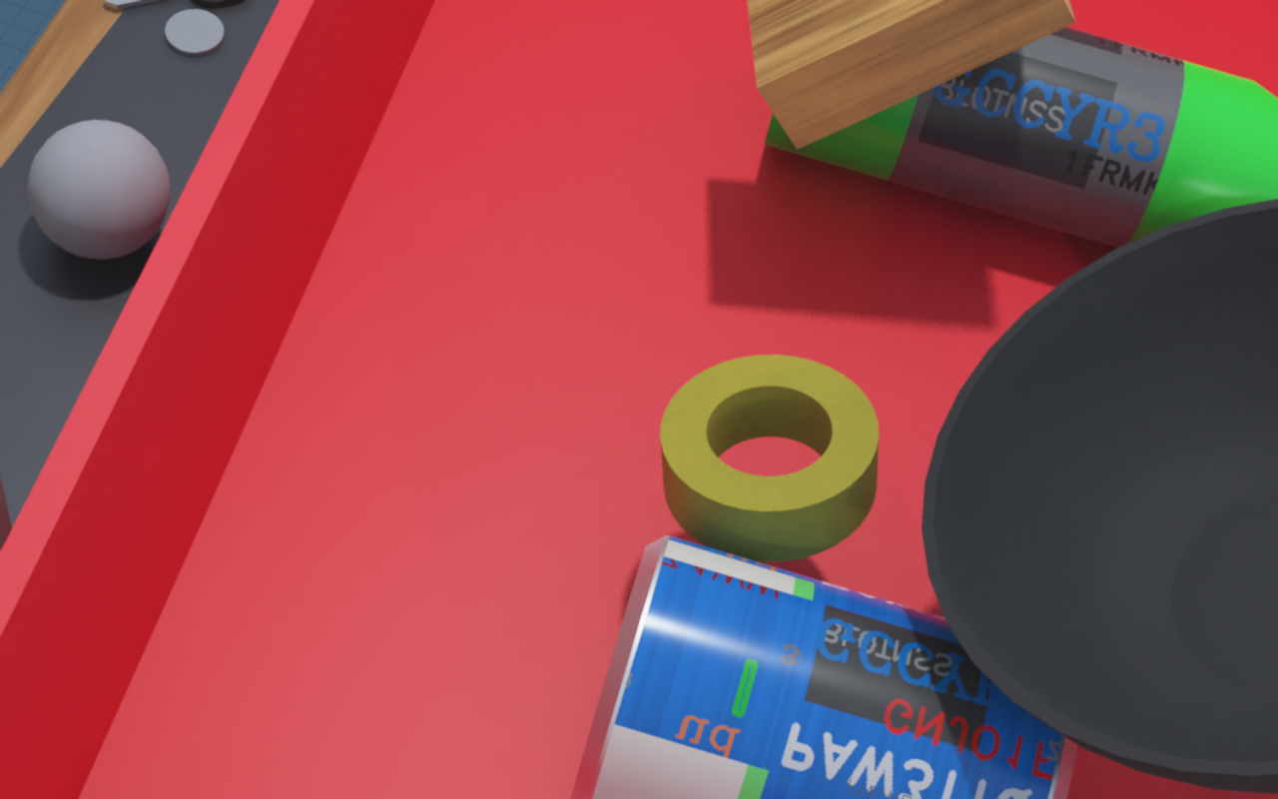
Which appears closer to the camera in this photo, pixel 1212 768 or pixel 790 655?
pixel 1212 768

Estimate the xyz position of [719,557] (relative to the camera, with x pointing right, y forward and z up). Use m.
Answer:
(0.020, 0.521, -0.038)

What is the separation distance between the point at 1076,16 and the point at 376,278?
26.6cm

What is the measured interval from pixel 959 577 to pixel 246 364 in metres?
0.202

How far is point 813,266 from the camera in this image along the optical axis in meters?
0.658

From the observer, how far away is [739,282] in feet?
2.133

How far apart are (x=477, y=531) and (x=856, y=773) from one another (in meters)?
0.145

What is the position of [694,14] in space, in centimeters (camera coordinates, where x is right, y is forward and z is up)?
(1.8, 70.9, 12.7)

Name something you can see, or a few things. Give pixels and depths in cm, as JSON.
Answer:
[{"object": "ball", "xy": [99, 189], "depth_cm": 59.7}]

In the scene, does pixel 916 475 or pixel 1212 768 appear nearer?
pixel 1212 768

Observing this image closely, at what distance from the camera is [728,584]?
0.510 metres

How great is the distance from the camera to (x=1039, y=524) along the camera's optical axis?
53.7 cm

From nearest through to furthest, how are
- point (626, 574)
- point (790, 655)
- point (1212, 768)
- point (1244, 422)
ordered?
point (1212, 768), point (790, 655), point (1244, 422), point (626, 574)

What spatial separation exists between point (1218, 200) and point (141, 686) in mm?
337

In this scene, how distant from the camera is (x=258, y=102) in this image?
0.512 metres

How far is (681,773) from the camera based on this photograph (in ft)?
1.624

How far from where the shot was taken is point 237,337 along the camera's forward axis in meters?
0.557

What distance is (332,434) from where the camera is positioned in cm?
60.1
